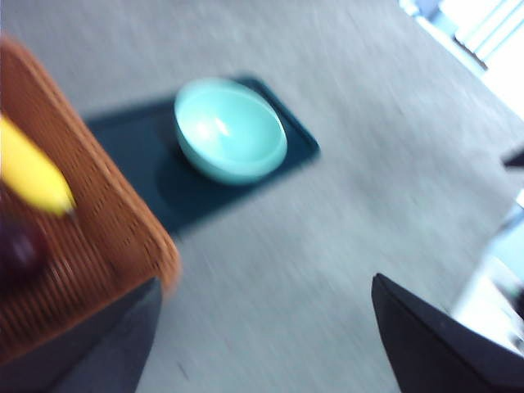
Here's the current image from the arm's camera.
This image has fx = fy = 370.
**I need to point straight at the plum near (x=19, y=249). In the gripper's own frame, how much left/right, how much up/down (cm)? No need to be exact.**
left by 16cm and down by 5cm

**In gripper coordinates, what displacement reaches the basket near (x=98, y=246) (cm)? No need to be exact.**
left by 15cm, down by 8cm and forward by 18cm

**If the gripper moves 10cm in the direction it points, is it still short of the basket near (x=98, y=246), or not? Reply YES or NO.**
YES

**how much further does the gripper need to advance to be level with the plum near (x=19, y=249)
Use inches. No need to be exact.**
4in

